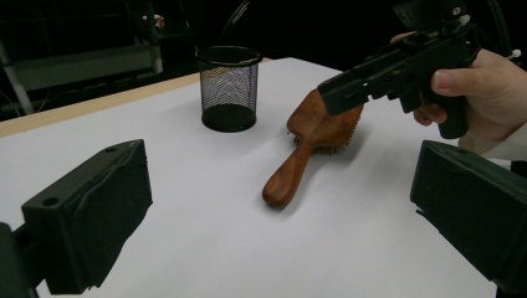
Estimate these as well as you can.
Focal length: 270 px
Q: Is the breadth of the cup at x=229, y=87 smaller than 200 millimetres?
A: yes
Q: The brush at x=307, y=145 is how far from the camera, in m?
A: About 0.313 metres.
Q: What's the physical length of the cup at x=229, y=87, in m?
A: It's 0.129 metres long.
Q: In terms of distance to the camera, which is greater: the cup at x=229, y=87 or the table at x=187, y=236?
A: The farther one is the cup.
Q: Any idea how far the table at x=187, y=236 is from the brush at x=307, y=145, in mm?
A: My estimate is 163 millimetres.
